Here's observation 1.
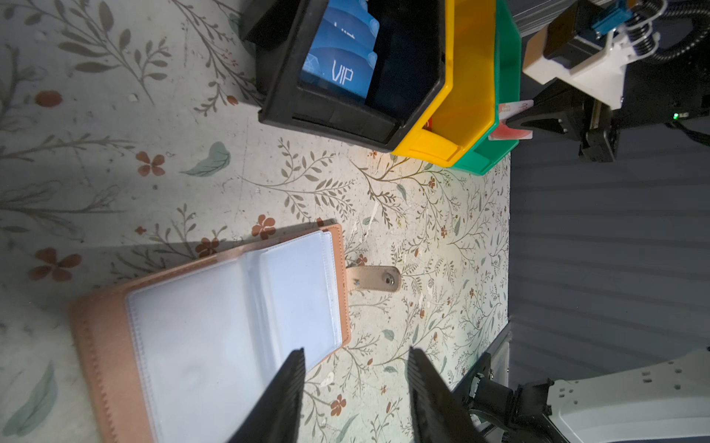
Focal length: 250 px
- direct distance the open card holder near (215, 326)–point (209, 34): 158 mm
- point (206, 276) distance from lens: 143 mm
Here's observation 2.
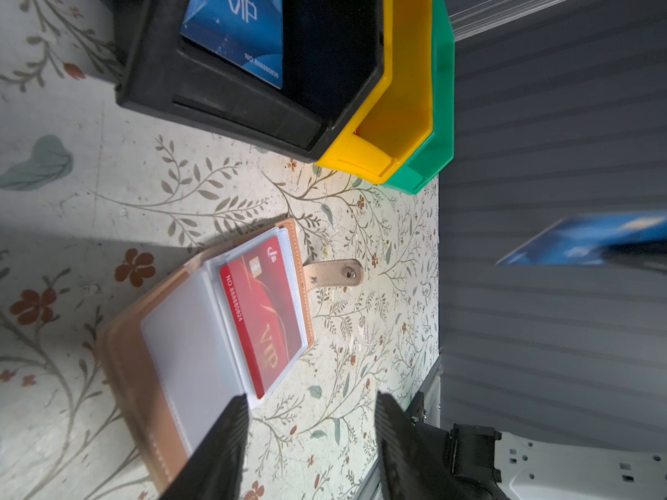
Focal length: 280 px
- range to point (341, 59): 169 mm
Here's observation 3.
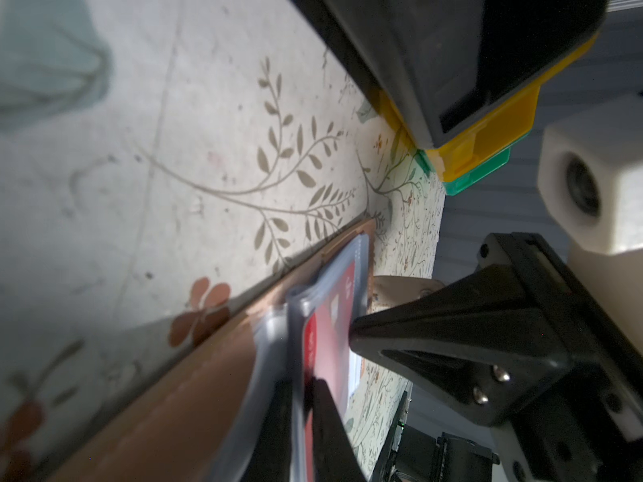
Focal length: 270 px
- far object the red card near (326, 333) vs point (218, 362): the red card near (326, 333)
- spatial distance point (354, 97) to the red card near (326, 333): 93 mm
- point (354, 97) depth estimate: 116 mm
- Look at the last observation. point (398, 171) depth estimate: 207 mm
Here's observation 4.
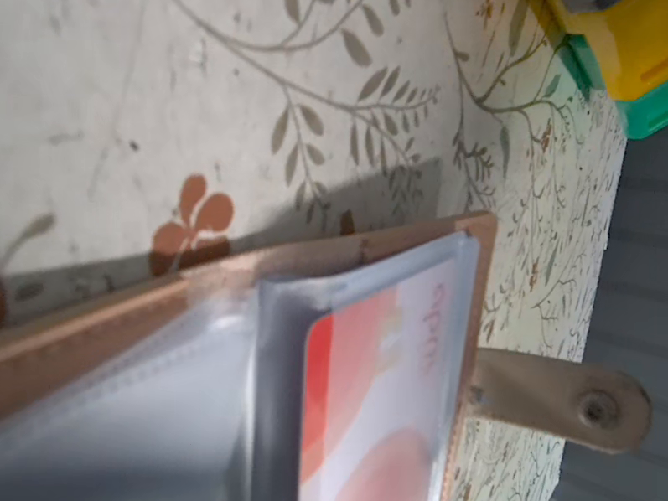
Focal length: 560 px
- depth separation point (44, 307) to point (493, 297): 190 mm
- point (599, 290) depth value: 686 mm
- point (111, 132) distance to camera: 64 mm
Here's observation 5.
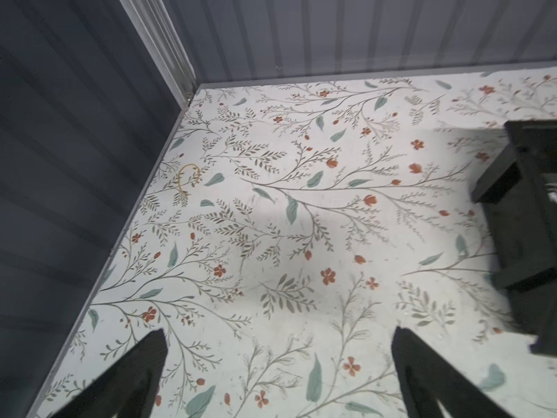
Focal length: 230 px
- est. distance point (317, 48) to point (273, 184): 261 mm
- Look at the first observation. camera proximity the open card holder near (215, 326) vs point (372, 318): the open card holder near (215, 326)
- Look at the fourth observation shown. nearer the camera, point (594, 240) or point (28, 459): point (28, 459)
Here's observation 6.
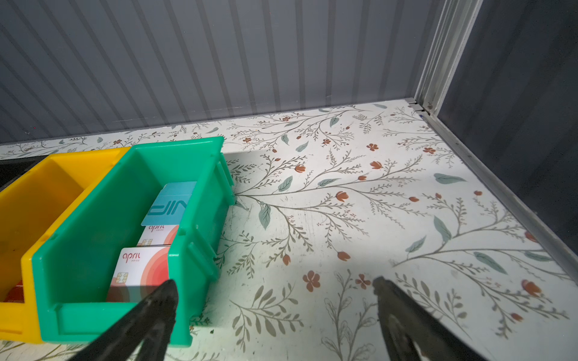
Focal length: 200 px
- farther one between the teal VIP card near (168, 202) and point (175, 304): the teal VIP card near (168, 202)
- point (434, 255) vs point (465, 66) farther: point (465, 66)
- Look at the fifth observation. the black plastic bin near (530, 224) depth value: 187 mm
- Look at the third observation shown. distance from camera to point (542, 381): 104 mm
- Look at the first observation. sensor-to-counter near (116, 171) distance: 116 mm
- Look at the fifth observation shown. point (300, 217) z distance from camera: 294 mm
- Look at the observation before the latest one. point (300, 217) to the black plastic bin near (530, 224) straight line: 204 mm
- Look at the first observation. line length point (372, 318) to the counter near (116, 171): 223 mm
